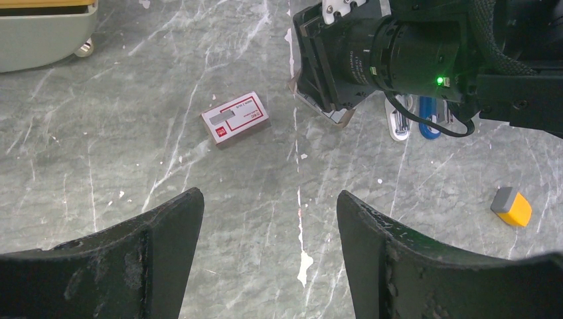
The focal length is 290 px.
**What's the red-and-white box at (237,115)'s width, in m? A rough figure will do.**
0.04 metres.

